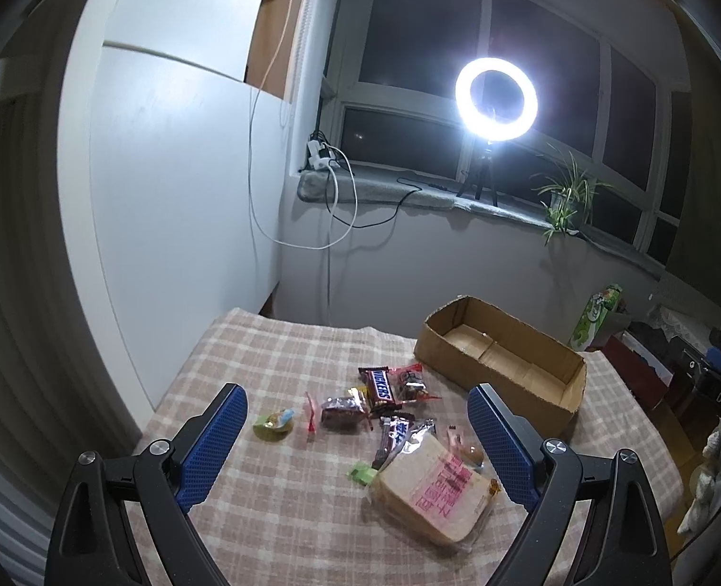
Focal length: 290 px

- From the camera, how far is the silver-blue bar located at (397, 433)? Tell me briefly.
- Depth: 29.0 cm.
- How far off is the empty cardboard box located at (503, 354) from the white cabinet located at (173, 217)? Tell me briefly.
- Somewhere around 54.5 cm.
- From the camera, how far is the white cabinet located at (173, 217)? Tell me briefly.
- 29.0 cm.
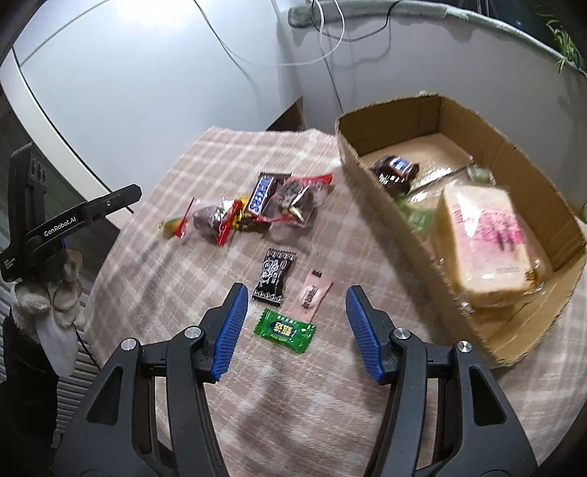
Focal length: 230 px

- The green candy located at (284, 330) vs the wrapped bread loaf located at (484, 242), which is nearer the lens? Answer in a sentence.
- The wrapped bread loaf is nearer.
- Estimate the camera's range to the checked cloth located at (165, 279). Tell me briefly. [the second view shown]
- Approximately 23.4 cm.
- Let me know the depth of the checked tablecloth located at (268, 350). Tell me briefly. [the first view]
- Looks like 40.5 cm.
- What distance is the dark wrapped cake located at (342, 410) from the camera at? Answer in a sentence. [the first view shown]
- The dark wrapped cake located at (342, 410) sits about 30.0 cm away.
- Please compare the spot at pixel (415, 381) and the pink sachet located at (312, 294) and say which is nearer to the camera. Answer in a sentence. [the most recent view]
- It looks like the spot at pixel (415, 381) is nearer.
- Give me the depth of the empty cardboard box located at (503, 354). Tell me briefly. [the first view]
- Roughly 46.5 cm from the viewpoint.
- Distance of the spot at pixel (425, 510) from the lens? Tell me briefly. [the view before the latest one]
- 18.8 cm.
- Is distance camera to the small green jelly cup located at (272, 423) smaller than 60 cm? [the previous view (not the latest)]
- yep
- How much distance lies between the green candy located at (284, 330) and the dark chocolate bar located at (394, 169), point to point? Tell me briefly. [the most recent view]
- approx 16.0 cm
